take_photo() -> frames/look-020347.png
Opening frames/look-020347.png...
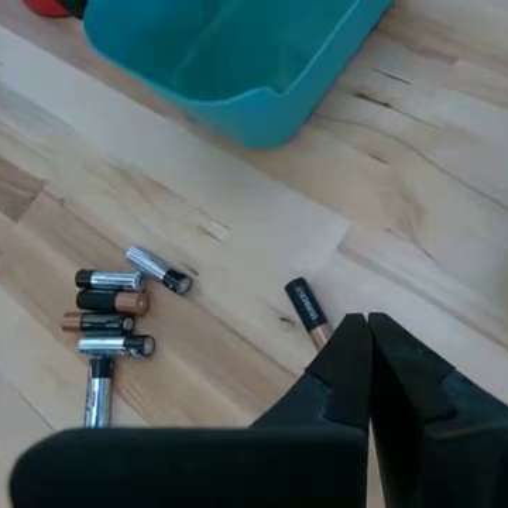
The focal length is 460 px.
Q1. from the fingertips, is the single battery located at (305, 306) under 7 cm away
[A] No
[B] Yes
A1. [A] No

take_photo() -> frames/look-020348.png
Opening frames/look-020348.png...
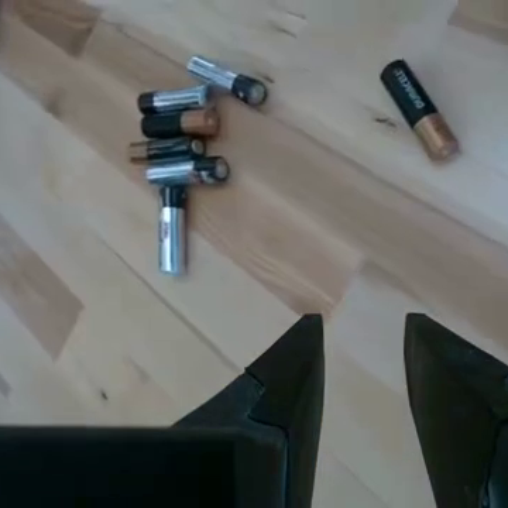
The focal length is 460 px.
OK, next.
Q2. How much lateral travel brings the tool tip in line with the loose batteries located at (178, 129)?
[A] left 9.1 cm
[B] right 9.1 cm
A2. [A] left 9.1 cm

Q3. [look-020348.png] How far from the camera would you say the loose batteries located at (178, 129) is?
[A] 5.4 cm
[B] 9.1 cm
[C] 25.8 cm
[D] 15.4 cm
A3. [C] 25.8 cm

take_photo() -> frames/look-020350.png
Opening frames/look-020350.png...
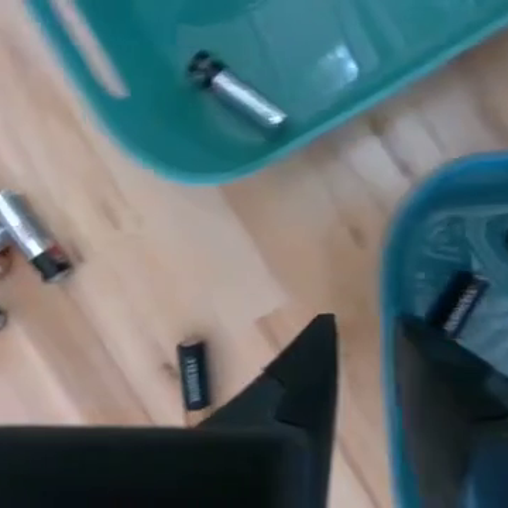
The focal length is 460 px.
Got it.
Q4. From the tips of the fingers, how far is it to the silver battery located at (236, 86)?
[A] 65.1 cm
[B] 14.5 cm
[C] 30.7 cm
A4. [B] 14.5 cm

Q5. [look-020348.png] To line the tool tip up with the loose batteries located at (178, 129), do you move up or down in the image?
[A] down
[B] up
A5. [B] up

